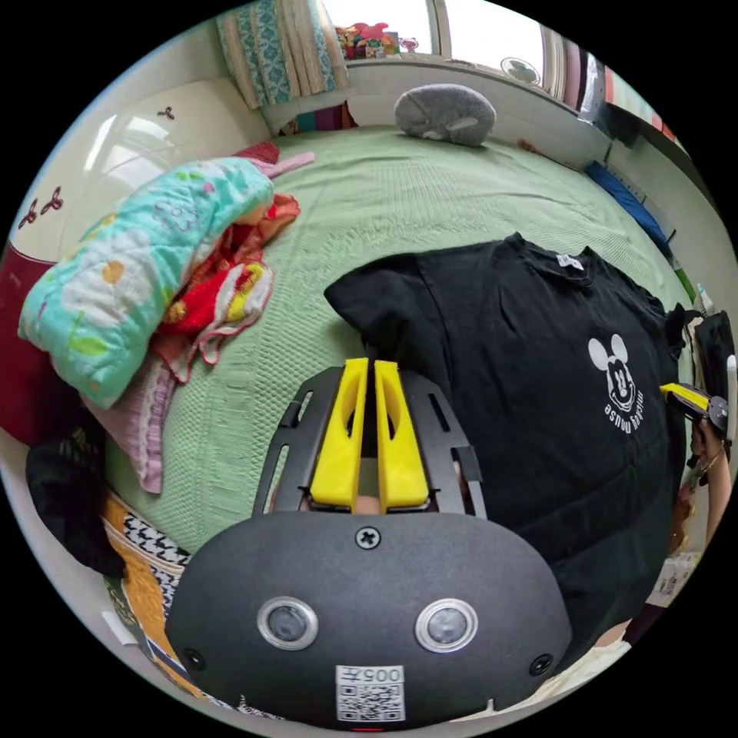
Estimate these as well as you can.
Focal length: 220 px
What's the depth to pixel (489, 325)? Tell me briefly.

It's 24.6 cm away.

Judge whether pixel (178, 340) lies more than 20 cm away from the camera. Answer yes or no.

yes

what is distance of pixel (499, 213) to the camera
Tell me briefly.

The camera is 34.8 cm from pixel (499, 213).

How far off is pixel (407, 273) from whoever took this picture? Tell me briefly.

27.7 cm from the camera.

